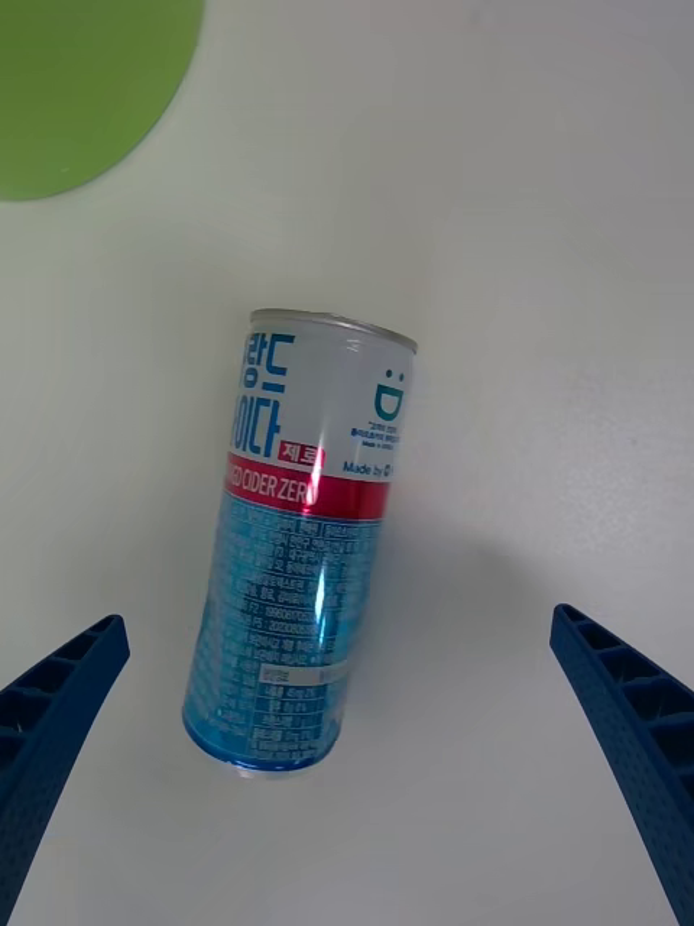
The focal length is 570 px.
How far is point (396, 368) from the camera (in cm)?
16.0
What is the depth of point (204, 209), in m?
0.20
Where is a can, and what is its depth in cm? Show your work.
Pixel: (317, 426)
Edges: (250, 775), (336, 315)
Span in the image = sqrt((336 - 250)**2 + (775 - 315)**2) = 468 px
Physical span ~ 13.0 cm
Distance from the camera = focal length * physical span / span in the image = 570 * 13.0 / 468 = 15.8 cm
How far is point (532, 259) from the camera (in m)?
0.17
